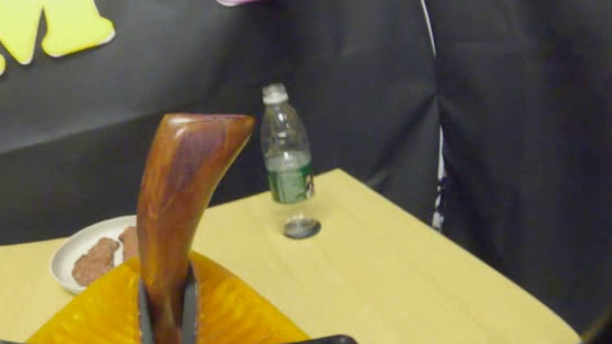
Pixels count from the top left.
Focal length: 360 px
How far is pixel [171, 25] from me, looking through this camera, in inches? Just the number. 23
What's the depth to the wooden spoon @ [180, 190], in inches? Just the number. 4
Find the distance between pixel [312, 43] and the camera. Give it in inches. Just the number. 28
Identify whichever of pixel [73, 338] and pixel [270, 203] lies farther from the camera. pixel [270, 203]
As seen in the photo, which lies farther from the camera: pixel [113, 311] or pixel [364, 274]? pixel [364, 274]
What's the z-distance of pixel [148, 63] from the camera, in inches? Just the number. 23
